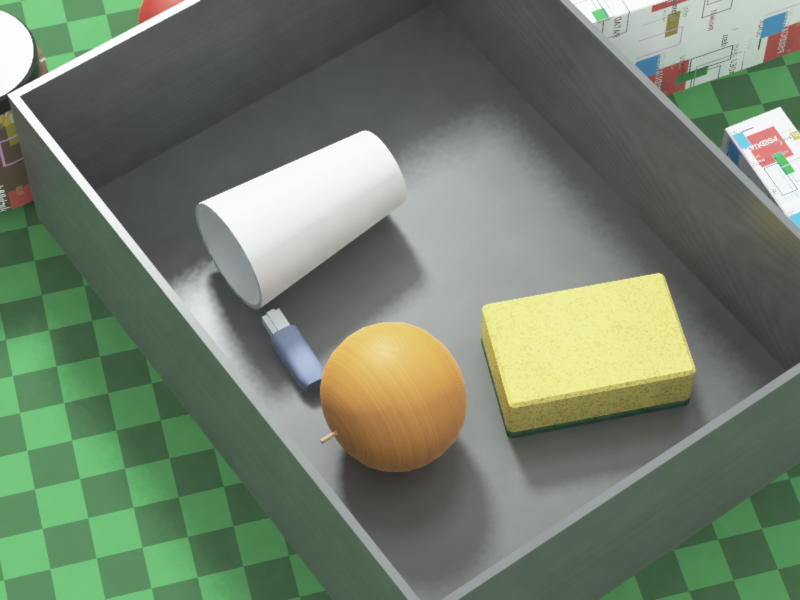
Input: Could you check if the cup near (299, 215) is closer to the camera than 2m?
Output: yes
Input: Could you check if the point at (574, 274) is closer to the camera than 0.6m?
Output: no
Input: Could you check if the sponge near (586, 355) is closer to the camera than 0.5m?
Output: no
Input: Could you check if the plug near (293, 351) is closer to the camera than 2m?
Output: yes
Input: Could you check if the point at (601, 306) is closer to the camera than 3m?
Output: yes
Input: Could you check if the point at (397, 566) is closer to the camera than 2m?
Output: yes
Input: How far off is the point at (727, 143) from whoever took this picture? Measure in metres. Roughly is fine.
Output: roughly 1.3m
